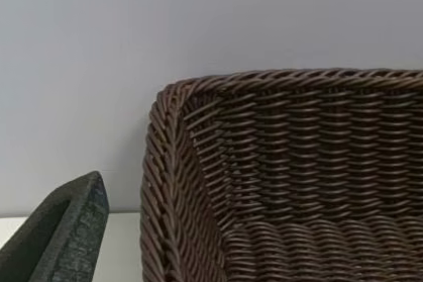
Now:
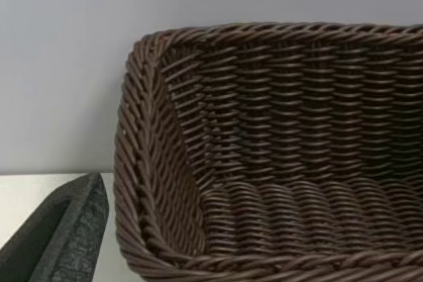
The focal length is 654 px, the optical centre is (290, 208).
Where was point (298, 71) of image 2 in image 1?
[315, 115]
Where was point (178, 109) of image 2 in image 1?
[199, 154]
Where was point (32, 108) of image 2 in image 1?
[59, 153]
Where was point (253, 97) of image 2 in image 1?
[272, 140]
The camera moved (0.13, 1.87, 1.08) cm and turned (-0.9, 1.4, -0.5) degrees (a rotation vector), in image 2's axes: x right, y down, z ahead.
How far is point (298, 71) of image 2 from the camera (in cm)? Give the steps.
In image 1: (315, 115)
Lens distortion: small
Corrected for the turn = (315, 115) rotated by (0.9, -1.4, 0.5) degrees = (300, 105)
Disparity in y = 105 - 71 = 34 px
Pixels from centre = 105 - 208 = -103 px
Depth = (focal length * move down - pixels from centre * move ahead) / disparity = (654 * 1.87 - (-103) * 1.08) / 34 = (1222.98 - (-111.24)) / 34 = 1334.22 / 34 = 39.2 cm
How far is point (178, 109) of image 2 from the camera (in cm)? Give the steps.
In image 1: (199, 154)
Lens distortion: small
Corrected for the turn = (199, 154) rotated by (0.9, -1.4, 0.5) degrees = (183, 143)
Disparity in y = 143 - 109 = 34 px
Pixels from centre = 143 - 208 = -65 px
Depth = (focal length * move down - pixels from centre * move ahead) / disparity = (654 * 1.87 - (-65) * 1.08) / 34 = (1222.98 - (-70.2)) / 34 = 1293.18 / 34 = 38.0 cm
